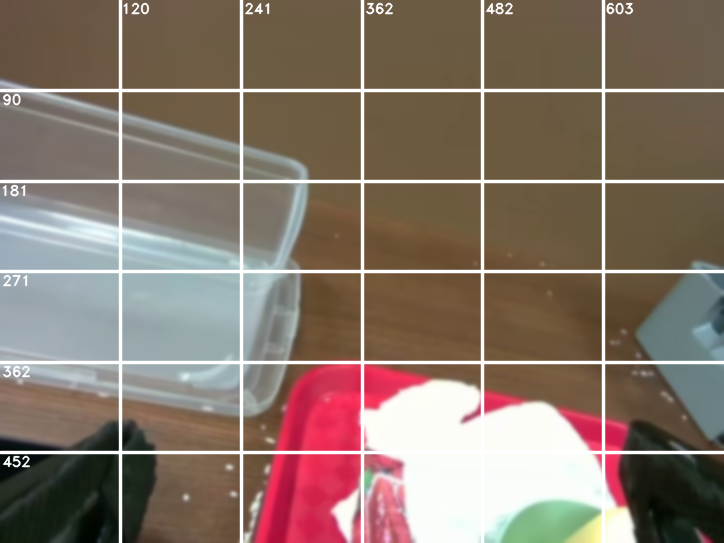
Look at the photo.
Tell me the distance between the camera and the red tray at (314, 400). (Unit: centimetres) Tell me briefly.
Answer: Maybe 33.2cm.
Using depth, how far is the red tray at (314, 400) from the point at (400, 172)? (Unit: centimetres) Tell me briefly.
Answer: That's roughly 34.4cm.
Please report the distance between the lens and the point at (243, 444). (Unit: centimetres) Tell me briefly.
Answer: Looks like 29.2cm.
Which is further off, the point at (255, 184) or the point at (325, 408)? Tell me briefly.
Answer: The point at (255, 184) is farther.
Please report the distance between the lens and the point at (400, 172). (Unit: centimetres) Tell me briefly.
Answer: Somewhere near 59.5cm.
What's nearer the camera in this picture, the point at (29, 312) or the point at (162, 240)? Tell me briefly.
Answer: It looks like the point at (29, 312) is nearer.
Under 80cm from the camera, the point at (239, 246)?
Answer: yes
